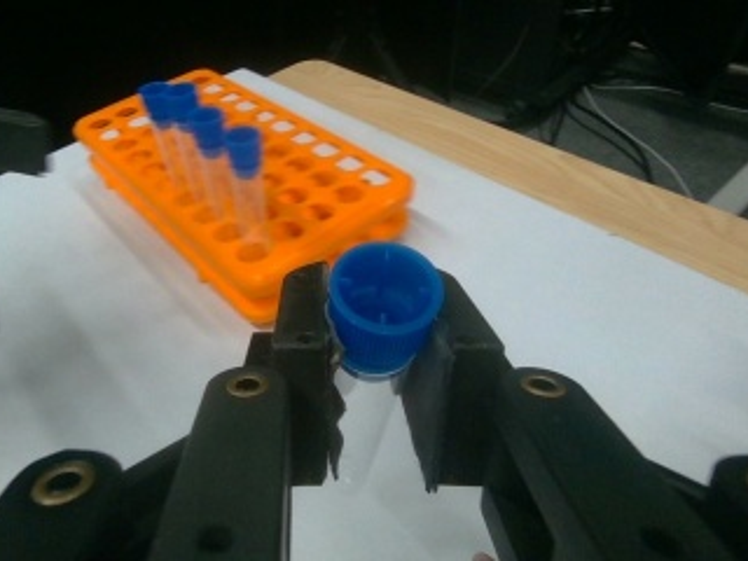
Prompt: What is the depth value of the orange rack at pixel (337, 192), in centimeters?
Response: 29.7 centimeters

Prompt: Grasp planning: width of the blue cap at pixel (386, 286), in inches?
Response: 0.7 inches

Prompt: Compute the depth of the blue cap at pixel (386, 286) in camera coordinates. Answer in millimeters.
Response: 85 millimeters

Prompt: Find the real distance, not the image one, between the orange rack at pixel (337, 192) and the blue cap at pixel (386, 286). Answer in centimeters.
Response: 21.8 centimeters

